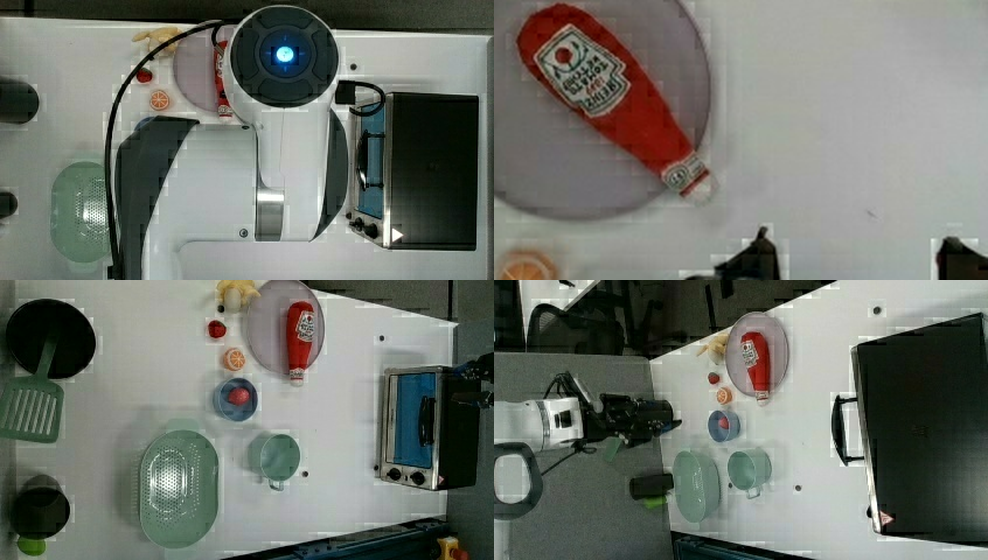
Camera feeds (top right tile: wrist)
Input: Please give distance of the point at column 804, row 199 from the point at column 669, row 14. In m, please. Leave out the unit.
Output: 0.210
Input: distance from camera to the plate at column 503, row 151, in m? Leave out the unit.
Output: 0.553
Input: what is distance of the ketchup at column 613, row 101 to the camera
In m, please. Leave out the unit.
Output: 0.520
